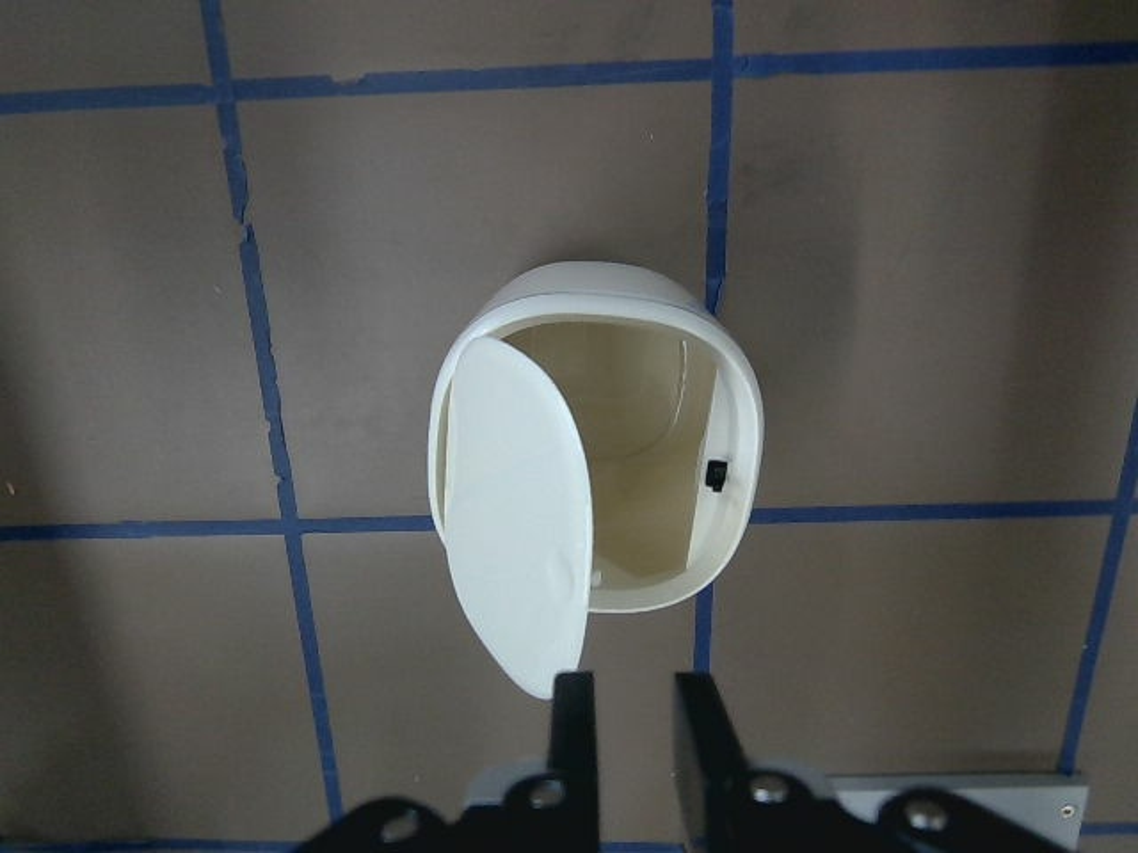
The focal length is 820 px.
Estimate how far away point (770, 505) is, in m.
0.471
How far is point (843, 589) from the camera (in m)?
0.489
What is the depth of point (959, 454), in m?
0.458
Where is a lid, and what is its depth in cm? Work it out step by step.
Location: (516, 498)
Opposite edges: (517, 350), (517, 681)
Span in pixels = 681 - 350 = 331 px
True span: about 11.1 cm
Distance = focal length * true span / span in pixels = 820 * 11.1 / 331 = 27.5 cm
